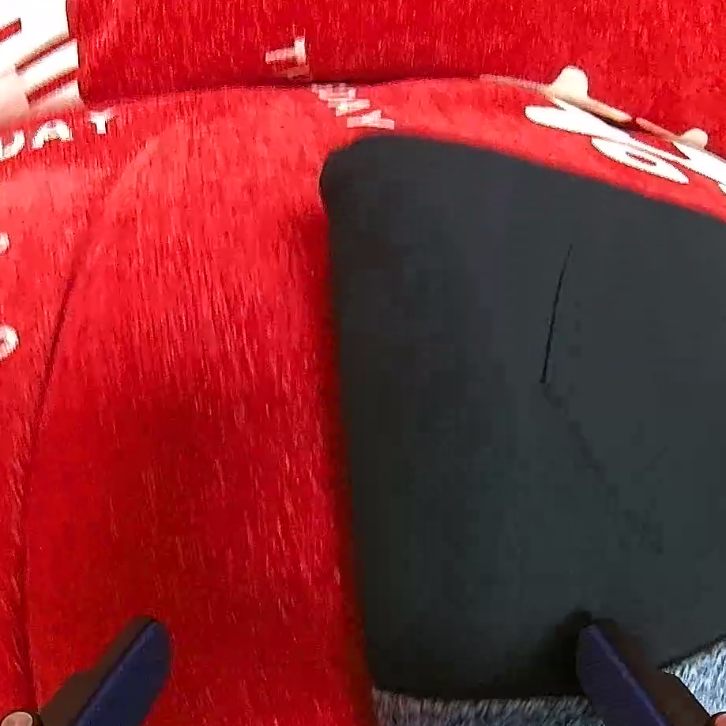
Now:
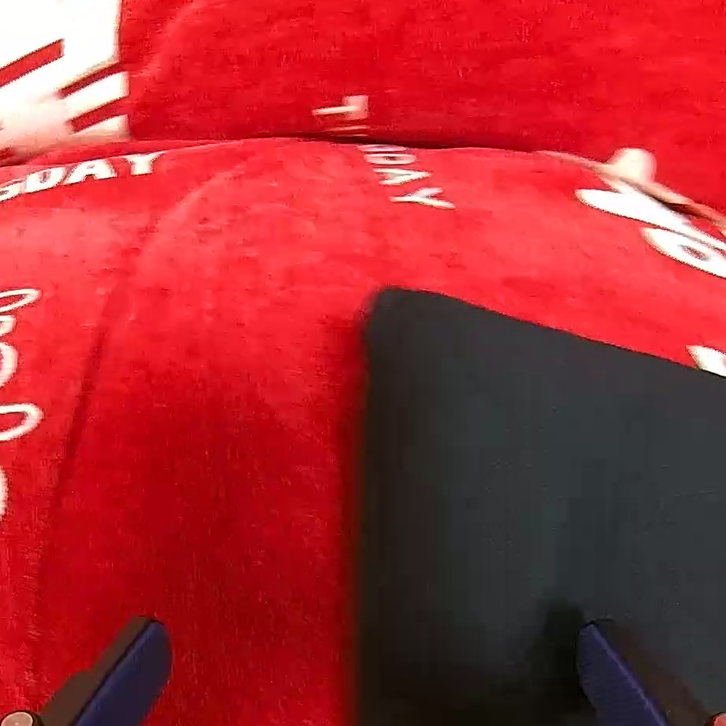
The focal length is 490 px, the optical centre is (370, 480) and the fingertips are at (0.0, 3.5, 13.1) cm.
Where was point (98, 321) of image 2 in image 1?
[69, 255]
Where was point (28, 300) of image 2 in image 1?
[0, 247]
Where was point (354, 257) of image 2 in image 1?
[308, 167]
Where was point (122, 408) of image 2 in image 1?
[97, 328]
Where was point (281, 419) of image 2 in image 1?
[256, 319]
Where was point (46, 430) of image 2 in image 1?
[24, 352]
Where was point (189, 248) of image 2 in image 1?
[152, 181]
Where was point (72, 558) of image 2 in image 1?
[55, 472]
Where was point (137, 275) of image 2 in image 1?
[103, 213]
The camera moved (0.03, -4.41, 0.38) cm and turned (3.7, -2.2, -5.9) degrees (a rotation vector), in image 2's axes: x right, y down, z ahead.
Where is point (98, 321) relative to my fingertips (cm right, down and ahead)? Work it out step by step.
In image 1: (69, 255)
Lens distortion: too large to triangulate
Depth by eye ≈ 23.7 cm
Right of the camera ≈ -15.5 cm
Down from the camera ≈ -9.0 cm
From the fingertips = (right, down, depth) - fingertips = (-15.5, -9.0, 23.7) - (0.0, 3.5, 13.1) = (-15.5, -12.5, 10.6) cm
Would the fingertips close on that exact spot? no
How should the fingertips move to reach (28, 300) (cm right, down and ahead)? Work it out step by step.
In image 1: (0, 247)
Lens distortion: too large to triangulate
Depth by eye ≈ 22.5 cm
Right of the camera ≈ -20.5 cm
Down from the camera ≈ -10.7 cm
From the fingertips = (right, down, depth) - fingertips = (-20.5, -10.7, 22.5) - (0.0, 3.5, 13.1) = (-20.5, -14.2, 9.4) cm
Would the fingertips close on that exact spot? no
